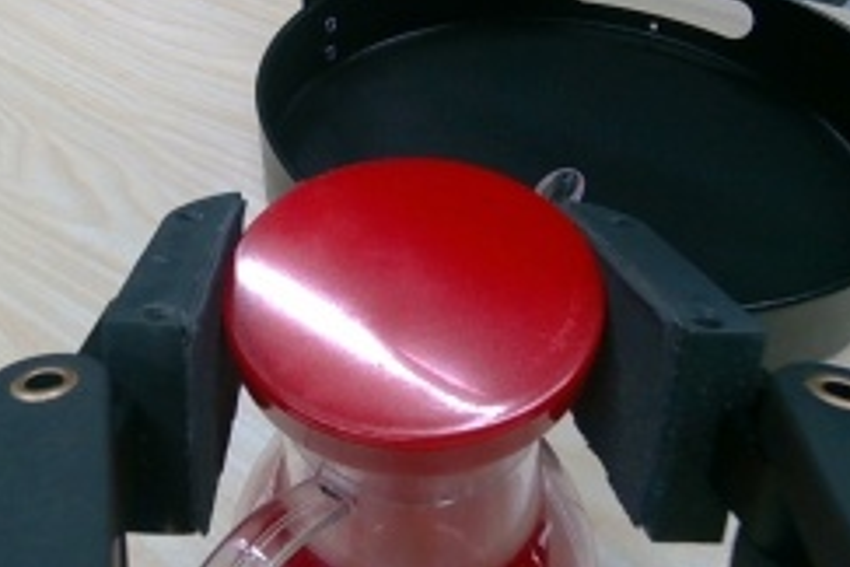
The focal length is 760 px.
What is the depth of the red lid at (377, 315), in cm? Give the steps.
True size: about 3.9 cm
Edge pixels: (229, 315), (603, 315)
Size in the image = 603 - 229 = 374 px
Depth = focal length * true size / size in the image = 760 * 3.9 / 374 = 7.9 cm
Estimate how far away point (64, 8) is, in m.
0.45
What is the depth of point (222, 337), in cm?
8.3
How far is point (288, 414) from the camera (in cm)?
7.3
